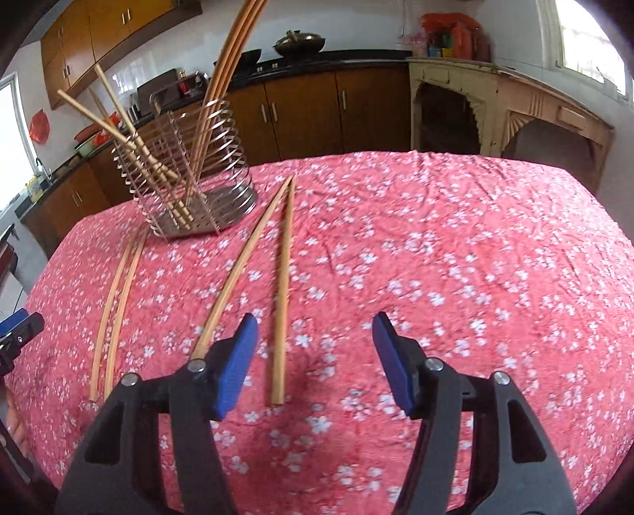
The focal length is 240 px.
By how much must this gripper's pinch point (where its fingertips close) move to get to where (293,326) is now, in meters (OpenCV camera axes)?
(-0.016, 0.008, 0.027)

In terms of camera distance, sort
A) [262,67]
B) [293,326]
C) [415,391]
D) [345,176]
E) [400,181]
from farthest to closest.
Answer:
[262,67] → [345,176] → [400,181] → [293,326] → [415,391]

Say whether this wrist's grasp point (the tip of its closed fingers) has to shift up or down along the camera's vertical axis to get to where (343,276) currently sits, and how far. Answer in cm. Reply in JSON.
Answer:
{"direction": "up", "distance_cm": 2.3}

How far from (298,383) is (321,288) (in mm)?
70

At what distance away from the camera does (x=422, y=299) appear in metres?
0.16

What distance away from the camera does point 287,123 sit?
1166 mm

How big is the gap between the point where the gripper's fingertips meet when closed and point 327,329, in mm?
25

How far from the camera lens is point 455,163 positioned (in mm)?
300

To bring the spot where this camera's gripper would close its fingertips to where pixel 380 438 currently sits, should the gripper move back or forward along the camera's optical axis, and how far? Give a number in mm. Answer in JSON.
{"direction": "back", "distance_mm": 30}

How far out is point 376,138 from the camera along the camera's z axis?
4.039 feet

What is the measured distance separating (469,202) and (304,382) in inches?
9.66

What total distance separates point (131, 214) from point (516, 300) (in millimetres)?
523

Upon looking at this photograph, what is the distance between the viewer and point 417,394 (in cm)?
6.4

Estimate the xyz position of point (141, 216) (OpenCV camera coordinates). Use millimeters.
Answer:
(-278, -67, 312)

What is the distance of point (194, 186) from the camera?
198 mm

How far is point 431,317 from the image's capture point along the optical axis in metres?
0.14

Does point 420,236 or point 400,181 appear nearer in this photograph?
point 420,236

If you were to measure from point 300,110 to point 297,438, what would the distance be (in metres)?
1.34

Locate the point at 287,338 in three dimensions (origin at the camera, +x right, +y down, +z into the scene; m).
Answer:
(-0.018, 0.051, 0.151)

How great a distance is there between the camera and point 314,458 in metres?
0.10

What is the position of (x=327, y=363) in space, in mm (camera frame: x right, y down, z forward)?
(7, 62, 135)

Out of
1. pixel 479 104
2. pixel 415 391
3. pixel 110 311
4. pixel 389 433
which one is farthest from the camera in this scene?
pixel 479 104

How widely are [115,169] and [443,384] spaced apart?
6.558 ft

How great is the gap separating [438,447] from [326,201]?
0.24m

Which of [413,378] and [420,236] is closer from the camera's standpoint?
[413,378]

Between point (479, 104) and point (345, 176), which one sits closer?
point (345, 176)

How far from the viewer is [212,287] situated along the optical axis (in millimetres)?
189
